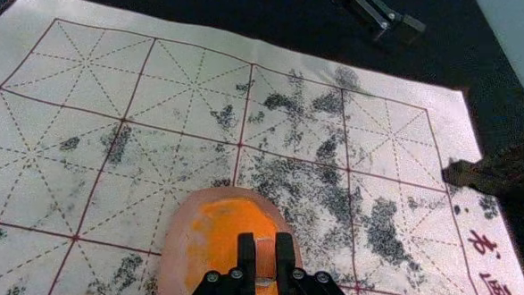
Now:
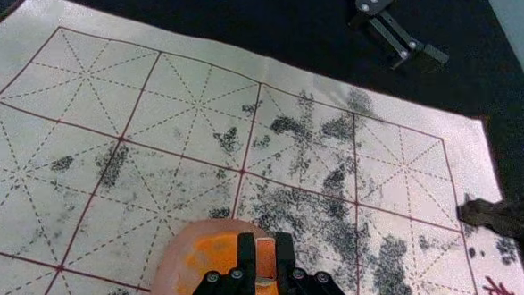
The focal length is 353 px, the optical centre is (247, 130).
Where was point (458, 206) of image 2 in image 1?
[443, 169]
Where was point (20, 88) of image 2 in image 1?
[24, 77]
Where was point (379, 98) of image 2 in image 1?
[365, 74]
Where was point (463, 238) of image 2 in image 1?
[449, 197]
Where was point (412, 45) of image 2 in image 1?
[392, 16]
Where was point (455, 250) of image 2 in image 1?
[441, 208]
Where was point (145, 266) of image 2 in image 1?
[155, 233]
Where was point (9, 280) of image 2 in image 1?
[29, 249]
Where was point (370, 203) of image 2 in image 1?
[360, 169]
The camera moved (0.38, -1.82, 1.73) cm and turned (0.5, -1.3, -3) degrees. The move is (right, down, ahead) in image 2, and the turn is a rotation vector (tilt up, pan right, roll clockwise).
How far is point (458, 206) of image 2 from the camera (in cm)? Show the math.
In image 1: (443, 169)
Lens distortion: small
Corrected for the turn = (443, 169) rotated by (-0.5, 1.3, 3) degrees = (451, 183)
Disparity in y = 183 - 206 = -23 px
Pixels from centre = 183 - 130 = 53 px
Depth = (focal length * move down - pixels from centre * move ahead) / disparity = (353 * (-1.82) - 53 * 1.73) / (-23) = (-642.46 - 91.69) / (-23) = -734.15 / (-23) = 31.9 cm
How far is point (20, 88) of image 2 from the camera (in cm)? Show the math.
In image 1: (24, 77)
Lens distortion: small
Corrected for the turn = (24, 77) rotated by (-0.5, 1.3, 3) degrees = (38, 70)
Disparity in x = 38 - 20 = 18 px
Pixels from centre = 38 - 247 = -209 px
Depth = (focal length * move right - pixels from centre * move ahead) / disparity = (353 * 0.38 - (-209) * 1.73) / 18 = (134.14 - (-361.57)) / 18 = 495.71 / 18 = 27.5 cm
